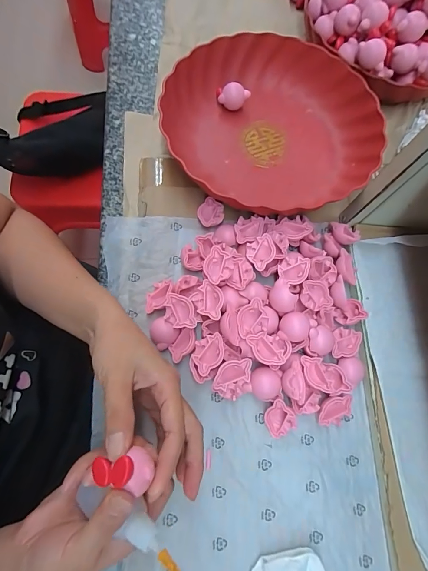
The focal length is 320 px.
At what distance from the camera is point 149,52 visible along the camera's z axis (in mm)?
423

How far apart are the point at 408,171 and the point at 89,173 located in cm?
54.5

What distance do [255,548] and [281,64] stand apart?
20.73 inches

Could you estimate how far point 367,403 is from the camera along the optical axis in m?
0.310

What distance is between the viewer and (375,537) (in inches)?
11.01

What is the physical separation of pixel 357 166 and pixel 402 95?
0.442 ft

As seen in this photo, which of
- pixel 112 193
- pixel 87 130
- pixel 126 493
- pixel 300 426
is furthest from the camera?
pixel 87 130

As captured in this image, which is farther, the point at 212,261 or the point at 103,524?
the point at 212,261

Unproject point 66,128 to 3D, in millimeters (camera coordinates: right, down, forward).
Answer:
(-272, -288, 587)

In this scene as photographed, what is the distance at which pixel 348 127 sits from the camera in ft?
1.307

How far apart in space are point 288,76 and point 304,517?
1.613 ft

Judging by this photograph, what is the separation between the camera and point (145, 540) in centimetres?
19.8

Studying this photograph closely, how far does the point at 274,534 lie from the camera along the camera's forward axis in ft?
0.887

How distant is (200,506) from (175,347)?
0.443ft

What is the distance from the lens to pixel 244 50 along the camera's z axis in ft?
1.305

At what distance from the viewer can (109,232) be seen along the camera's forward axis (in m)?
0.339

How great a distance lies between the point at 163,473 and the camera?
0.205 metres

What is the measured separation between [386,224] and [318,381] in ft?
0.605

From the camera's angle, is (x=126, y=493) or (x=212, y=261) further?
(x=212, y=261)

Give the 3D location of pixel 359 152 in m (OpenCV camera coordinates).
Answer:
(0.172, -0.157, 0.376)

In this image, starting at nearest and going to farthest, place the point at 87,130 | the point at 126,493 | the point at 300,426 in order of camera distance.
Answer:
the point at 126,493 < the point at 300,426 < the point at 87,130

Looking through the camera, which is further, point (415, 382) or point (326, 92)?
point (326, 92)

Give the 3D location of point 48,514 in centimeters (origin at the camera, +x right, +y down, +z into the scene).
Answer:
(-11.5, 15.8, 22.0)
